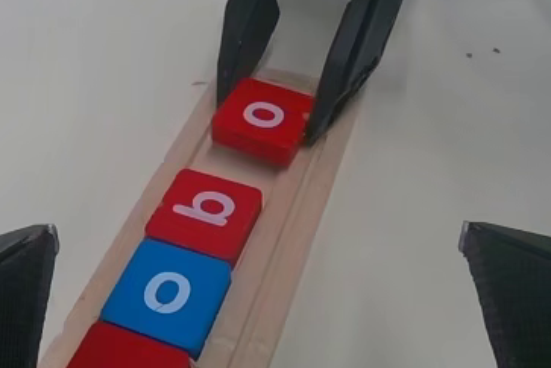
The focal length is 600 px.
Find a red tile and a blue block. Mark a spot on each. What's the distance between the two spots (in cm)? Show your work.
Red tile: pixel (207, 213), depth ≈ 19.4 cm
Blue block: pixel (167, 297), depth ≈ 17.4 cm
Gap in the image plane ≈ 2.6 cm
Depth gap = 19.4 - 17.4 = 2.0 cm
Distance = √(gap in the image plane² + depth gap²) = √(2.6² + 2.0²) = 3.3 cm
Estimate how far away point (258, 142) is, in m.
0.21
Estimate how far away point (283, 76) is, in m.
0.25
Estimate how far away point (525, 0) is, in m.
0.28
